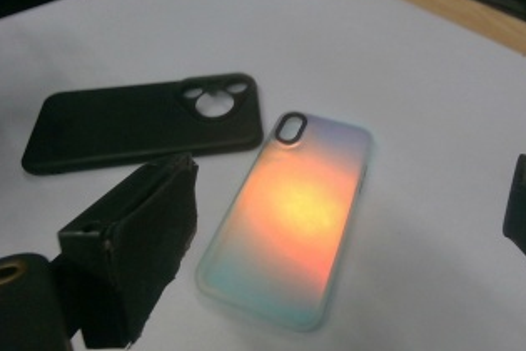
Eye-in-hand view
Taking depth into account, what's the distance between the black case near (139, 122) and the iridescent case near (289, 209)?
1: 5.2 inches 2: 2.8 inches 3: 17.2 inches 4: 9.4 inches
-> 1
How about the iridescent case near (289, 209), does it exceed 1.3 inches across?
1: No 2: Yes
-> 2
